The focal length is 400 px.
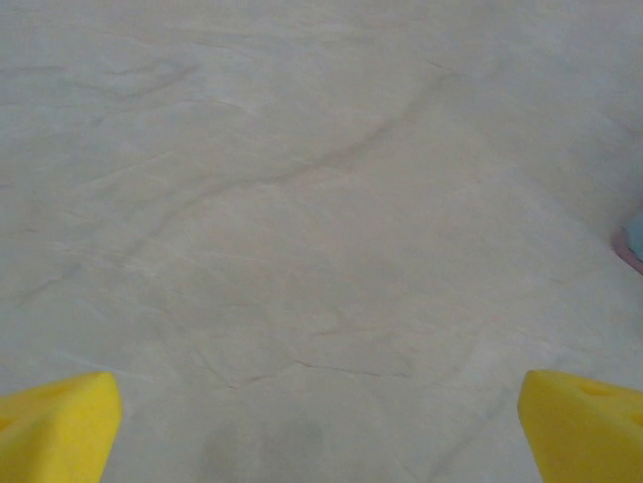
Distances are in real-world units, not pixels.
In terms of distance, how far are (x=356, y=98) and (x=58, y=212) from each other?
21.6 cm

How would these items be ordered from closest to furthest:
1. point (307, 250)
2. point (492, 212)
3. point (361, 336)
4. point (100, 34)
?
point (361, 336) → point (307, 250) → point (492, 212) → point (100, 34)

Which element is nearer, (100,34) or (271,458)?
(271,458)

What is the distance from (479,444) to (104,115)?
1.014 feet

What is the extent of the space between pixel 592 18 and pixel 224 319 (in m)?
0.416

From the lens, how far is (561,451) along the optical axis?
0.263 ft

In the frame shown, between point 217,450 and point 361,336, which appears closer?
point 217,450

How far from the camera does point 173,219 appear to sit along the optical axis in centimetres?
24.1

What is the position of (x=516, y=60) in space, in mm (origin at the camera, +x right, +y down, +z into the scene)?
(163, -151, 330)

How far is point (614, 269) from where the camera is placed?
0.810 feet

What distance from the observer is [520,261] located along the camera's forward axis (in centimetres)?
24.5

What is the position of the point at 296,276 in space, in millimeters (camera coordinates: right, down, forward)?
(-15, 20, 230)

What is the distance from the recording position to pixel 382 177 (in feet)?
0.874

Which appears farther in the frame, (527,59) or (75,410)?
(527,59)

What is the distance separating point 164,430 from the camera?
18.9cm

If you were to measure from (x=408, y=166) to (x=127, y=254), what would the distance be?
0.614ft

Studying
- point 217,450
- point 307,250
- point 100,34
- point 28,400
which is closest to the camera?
point 28,400

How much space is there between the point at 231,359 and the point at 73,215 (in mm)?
134

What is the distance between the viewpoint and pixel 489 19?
0.353 meters

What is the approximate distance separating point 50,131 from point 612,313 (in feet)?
1.233

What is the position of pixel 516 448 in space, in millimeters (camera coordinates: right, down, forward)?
(97, 103, 197)

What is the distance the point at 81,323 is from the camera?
20.9cm

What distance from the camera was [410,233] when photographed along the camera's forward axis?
24.8cm
